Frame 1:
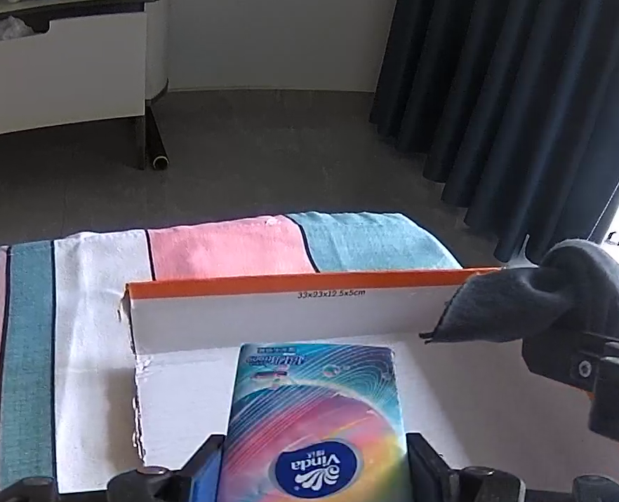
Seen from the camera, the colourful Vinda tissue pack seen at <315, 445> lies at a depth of 11.3 centimeters.
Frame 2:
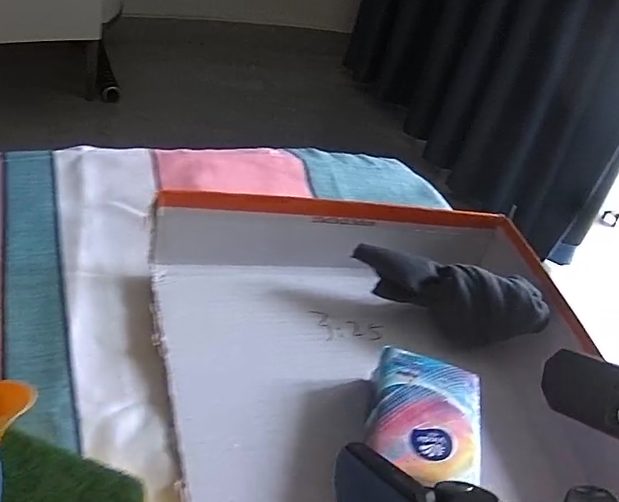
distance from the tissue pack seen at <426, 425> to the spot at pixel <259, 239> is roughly 12.7 centimeters
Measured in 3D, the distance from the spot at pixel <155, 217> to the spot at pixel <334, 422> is 12.6 centimeters.
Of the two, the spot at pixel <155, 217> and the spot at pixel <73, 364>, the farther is the spot at pixel <155, 217>.
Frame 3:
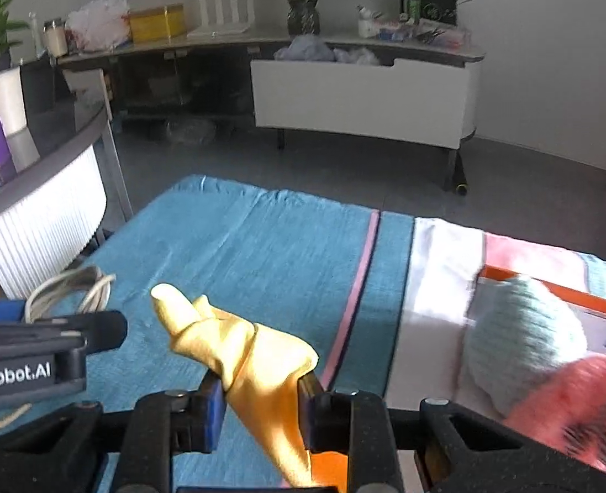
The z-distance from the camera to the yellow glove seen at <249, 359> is 13.7 centimeters.
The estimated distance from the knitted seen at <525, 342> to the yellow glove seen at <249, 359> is 14.7 centimeters.
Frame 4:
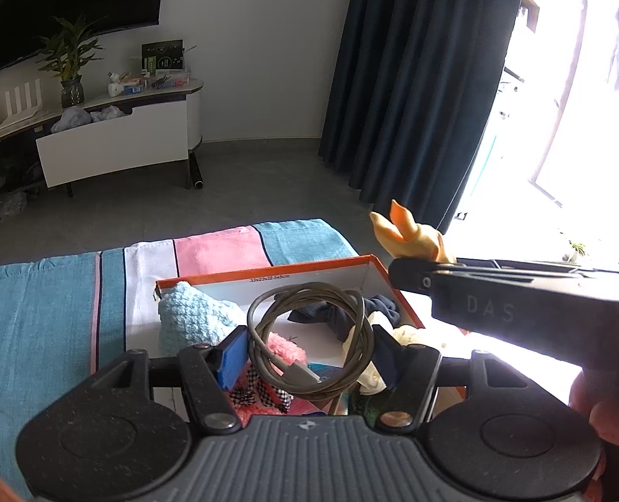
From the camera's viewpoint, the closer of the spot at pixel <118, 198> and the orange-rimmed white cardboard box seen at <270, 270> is the orange-rimmed white cardboard box seen at <270, 270>.
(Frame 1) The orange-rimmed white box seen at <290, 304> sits 24.9 centimeters from the camera.
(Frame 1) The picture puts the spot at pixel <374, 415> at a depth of 11.9 centimeters.
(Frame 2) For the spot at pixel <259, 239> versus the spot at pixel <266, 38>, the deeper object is the spot at pixel <266, 38>.
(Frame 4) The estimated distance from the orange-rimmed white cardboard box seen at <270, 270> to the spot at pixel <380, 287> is 10.3 centimeters.
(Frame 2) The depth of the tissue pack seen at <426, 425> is 22.8 centimeters.
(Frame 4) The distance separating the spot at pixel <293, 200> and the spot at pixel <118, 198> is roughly 75.1 centimeters.
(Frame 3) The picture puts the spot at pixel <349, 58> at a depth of 104.8 centimeters.
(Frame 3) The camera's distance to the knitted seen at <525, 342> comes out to 19.0 centimeters.
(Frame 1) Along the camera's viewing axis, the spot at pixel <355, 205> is 122.8 centimeters out.
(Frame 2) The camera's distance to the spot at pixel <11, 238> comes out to 29.6 centimeters.
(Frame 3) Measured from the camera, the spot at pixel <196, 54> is 124.3 centimeters away.
